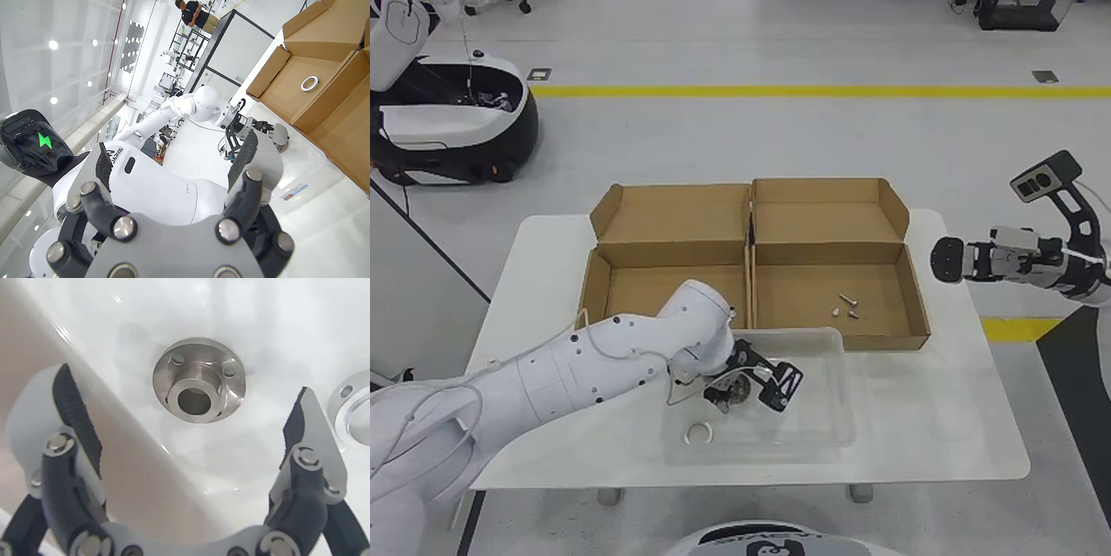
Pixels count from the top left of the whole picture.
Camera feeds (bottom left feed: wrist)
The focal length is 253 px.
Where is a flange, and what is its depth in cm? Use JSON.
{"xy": [199, 387], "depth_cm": 13.0}
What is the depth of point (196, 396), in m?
0.14
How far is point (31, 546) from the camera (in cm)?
6.8
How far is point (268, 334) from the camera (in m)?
0.14
